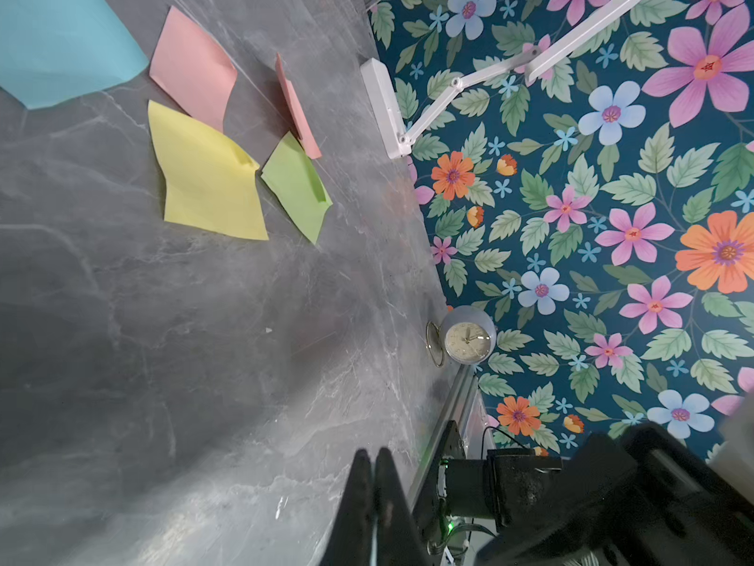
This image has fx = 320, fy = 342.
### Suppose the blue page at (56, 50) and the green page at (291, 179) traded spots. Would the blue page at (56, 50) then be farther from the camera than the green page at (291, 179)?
yes

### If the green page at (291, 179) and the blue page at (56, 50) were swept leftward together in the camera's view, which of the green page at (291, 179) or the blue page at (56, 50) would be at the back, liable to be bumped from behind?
the green page

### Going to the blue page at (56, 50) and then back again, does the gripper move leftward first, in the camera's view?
yes

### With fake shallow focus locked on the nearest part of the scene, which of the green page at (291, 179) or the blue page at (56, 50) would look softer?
the green page

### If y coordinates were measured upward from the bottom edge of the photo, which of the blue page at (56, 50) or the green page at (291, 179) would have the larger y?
the blue page

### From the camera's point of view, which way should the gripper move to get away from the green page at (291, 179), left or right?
right

